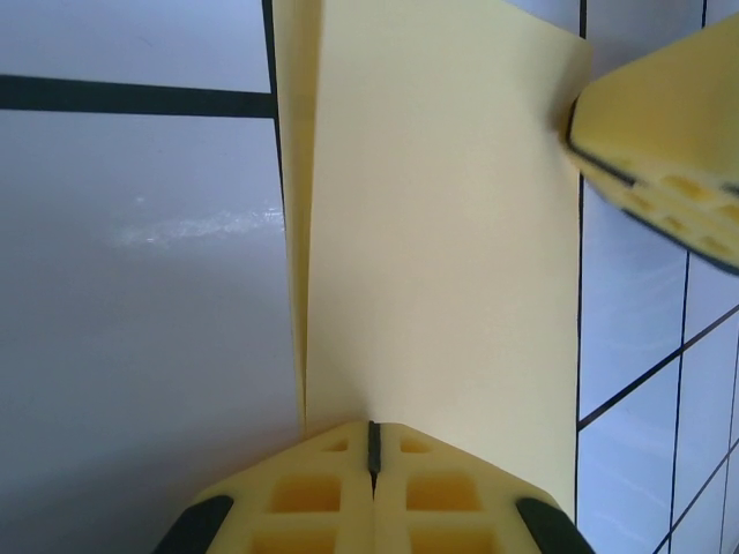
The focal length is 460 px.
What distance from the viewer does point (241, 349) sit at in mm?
77

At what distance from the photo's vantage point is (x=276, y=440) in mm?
83

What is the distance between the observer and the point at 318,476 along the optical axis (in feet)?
0.233

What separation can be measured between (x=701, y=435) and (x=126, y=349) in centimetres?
29.9

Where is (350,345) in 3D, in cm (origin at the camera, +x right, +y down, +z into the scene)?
(-0.3, 1.3, 9.1)

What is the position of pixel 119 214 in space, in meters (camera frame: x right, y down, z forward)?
(-0.035, -0.009, 0.063)

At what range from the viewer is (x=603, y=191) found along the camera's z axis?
0.137m

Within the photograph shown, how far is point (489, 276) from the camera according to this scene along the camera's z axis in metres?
0.116

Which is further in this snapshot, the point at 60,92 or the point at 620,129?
the point at 620,129

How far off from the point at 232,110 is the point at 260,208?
0.016 metres

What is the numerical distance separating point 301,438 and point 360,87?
0.221 feet

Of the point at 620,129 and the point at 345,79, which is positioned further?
the point at 620,129

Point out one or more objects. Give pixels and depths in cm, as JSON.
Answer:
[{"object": "counter", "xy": [140, 290], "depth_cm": 6.6}, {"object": "sheet", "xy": [439, 231], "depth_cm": 10.3}]

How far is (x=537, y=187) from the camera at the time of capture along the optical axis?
0.125 meters

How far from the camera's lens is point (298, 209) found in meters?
0.080

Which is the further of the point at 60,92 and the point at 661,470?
the point at 661,470

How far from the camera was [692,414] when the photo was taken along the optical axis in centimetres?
23.7

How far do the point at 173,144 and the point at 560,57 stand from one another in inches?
4.29
